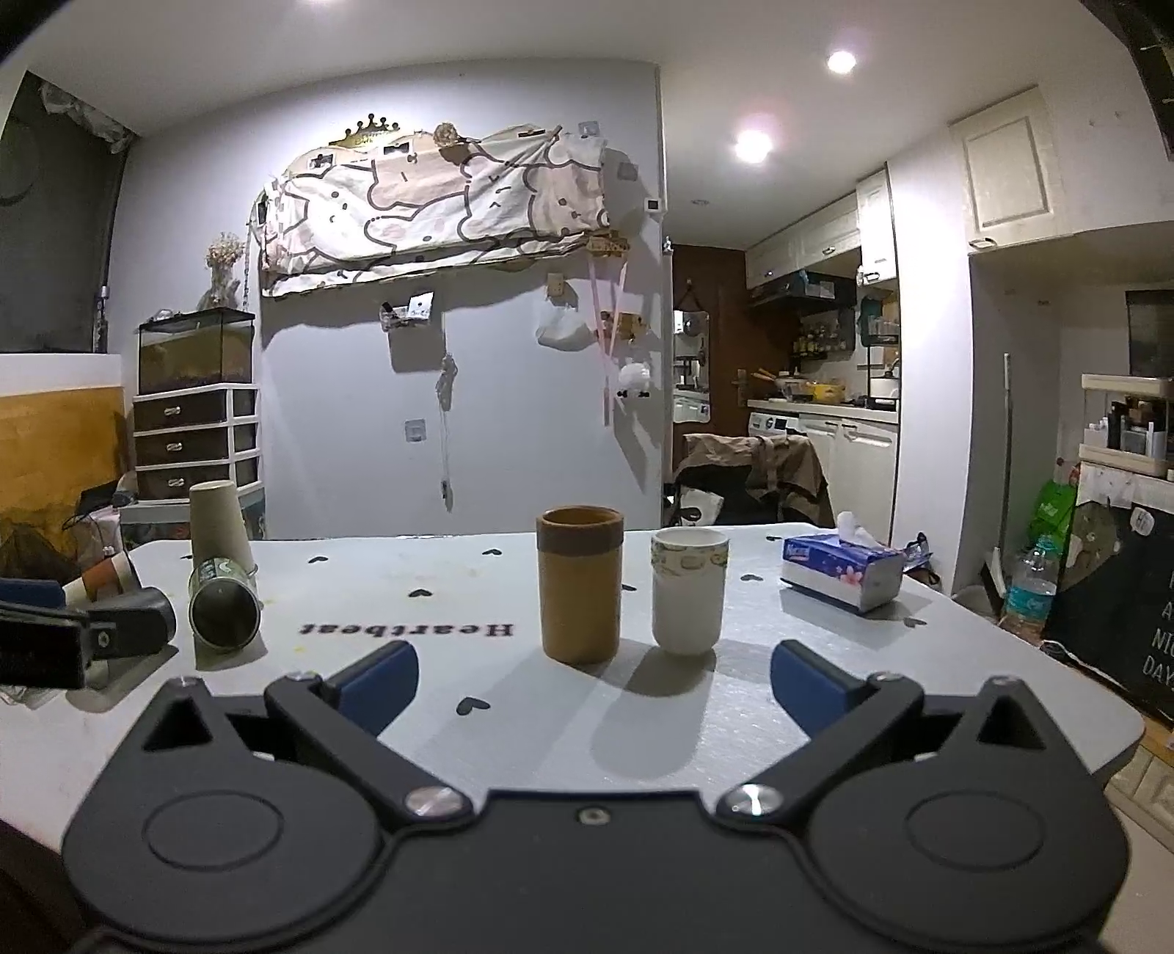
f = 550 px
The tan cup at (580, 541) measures 6cm across.
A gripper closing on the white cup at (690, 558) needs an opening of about 6cm.
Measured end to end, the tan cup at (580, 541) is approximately 13cm.
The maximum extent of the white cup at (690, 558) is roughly 11cm.
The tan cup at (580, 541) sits 41cm from the camera.
